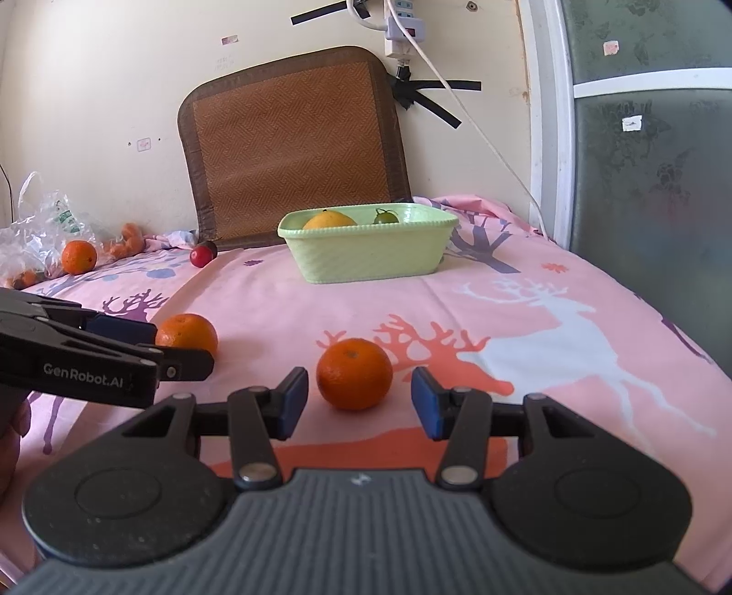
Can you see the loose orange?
yes

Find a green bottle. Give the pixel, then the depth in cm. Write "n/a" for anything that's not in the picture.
n/a

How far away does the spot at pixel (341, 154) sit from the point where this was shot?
53.5 centimetres

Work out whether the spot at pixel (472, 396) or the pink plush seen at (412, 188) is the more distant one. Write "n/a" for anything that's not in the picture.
n/a

